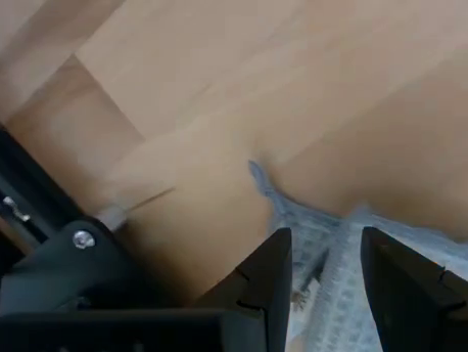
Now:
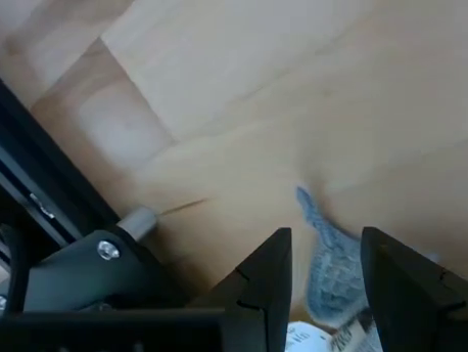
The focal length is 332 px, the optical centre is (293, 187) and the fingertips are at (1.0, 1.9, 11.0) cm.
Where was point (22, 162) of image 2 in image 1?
out of view
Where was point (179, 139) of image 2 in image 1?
[145, 137]
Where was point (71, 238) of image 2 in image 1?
[44, 238]
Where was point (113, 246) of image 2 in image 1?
[89, 234]
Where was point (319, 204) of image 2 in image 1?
[269, 176]
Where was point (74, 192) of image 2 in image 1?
[47, 196]
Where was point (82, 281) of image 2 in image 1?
[57, 278]
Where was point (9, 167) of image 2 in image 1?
out of view
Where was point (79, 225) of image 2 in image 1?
[53, 222]
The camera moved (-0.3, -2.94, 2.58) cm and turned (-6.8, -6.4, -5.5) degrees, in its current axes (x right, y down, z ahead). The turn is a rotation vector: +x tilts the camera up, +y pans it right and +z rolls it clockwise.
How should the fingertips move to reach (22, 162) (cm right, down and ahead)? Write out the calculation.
Same point in image 1: out of view, so can't triangulate
Depth ~ 14.1 cm
Right of the camera = (x - centre x) * depth / focal length = (22 - 293) * 14.1 / 332 = -11.5 cm
Down from the camera = (y - centre y) * depth / focal length = (162 - 187) * 14.1 / 332 = -1.1 cm
Offset = (right, down, depth) - fingertips = (-11.5, -1.1, 14.1) - (1.0, 1.9, 11.0) = (-12.5, -3.0, 3.1) cm
Between the fingers? no
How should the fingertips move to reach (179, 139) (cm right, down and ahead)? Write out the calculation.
Same point in image 1: (145, 137)
Lens distortion: small
With the camera's turn undone = (145, 137) rotated by (6.8, 6.4, 5.5) degrees = (191, 87)
Parallax in y = 87 - 139 = -52 px
Pixels from centre = 87 - 187 = -100 px
Depth = (focal length * move down - pixels from centre * move ahead) / parallax = (332 * (-2.94) - (-100) * 2.58) / (-52) = (-976.08 - (-258)) / (-52) = -718.08 / (-52) = 13.8 cm
Right of the camera = (x - centre x) * depth / focal length = (179 - 293) * 13.8 / 332 = -4.7 cm
Down from the camera = (y - centre y) * depth / focal length = (139 - 187) * 13.8 / 332 = -2.0 cm
Offset = (right, down, depth) - fingertips = (-4.7, -2.0, 13.8) - (1.0, 1.9, 11.0) = (-5.7, -3.9, 2.8) cm
Between the fingers? no
